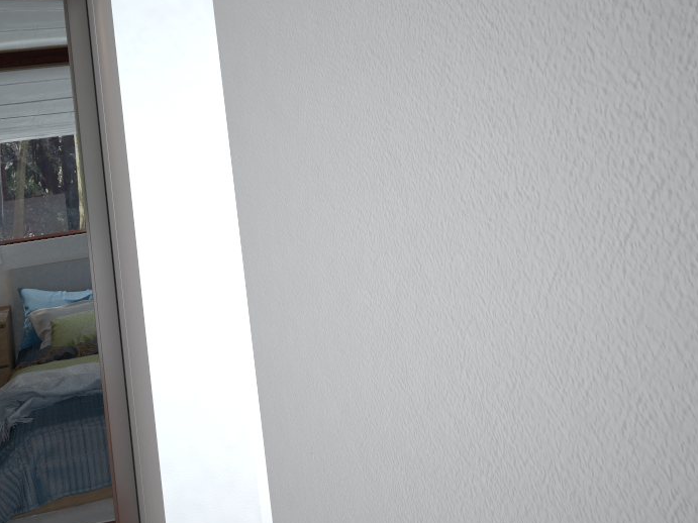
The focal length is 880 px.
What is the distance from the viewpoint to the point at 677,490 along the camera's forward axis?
197mm

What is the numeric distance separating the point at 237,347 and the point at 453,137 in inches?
51.9

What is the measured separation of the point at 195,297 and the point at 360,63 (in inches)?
48.3

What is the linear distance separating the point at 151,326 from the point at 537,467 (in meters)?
1.30

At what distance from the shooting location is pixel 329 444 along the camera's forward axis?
0.46m

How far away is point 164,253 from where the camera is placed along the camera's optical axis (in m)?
1.49

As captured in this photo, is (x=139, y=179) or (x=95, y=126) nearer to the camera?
(x=139, y=179)

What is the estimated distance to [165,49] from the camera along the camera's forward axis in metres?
1.45

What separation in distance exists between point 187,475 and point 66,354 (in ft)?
12.1

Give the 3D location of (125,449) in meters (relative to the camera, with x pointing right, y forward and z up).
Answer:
(-0.55, 2.29, -0.45)

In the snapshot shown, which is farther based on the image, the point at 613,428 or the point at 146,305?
the point at 146,305

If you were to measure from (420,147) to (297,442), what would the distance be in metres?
0.28

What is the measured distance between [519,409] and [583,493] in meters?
0.03

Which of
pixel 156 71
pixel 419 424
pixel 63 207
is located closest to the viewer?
pixel 419 424

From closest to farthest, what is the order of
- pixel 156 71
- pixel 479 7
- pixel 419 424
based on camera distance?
pixel 479 7
pixel 419 424
pixel 156 71

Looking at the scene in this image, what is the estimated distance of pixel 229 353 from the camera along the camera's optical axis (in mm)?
1548

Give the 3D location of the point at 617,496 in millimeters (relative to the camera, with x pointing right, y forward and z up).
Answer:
(60, 219, -51)

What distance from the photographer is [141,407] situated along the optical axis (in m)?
1.81

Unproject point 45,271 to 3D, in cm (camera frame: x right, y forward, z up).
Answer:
(-202, 598, -7)

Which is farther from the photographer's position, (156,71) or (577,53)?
(156,71)

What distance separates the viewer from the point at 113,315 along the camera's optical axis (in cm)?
224

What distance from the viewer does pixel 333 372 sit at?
0.43m

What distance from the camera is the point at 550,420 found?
0.24m
